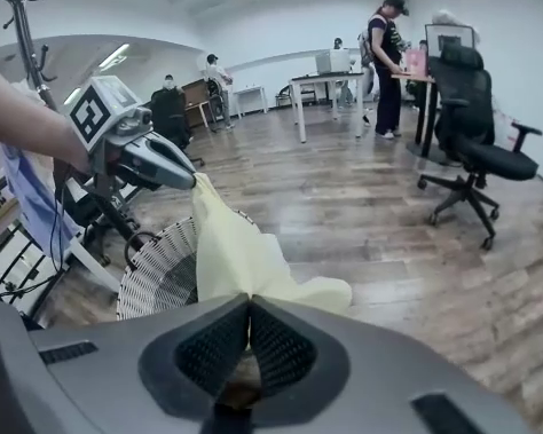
If I'm looking through this camera, how far away is pixel <112, 267> in m? Round it. 0.9
Find the depth of pixel <258, 196>. I need it in m. Round it. 1.3
Looking at this photo, what's the depth of pixel <258, 57> in m? Round it. 3.5
How far does the camera sit from pixel <380, 263> in m? Round it. 0.7
is the camera less than 9.1 meters away from pixel <251, 91> Yes.
What depth would a depth sensor at the camera report for pixel <168, 197> in m? Round it. 1.5
Between pixel <258, 196> and pixel <168, 197>, how far is it in m? Round it. 0.9
What's the depth to pixel <201, 61> in m? Round it. 3.4
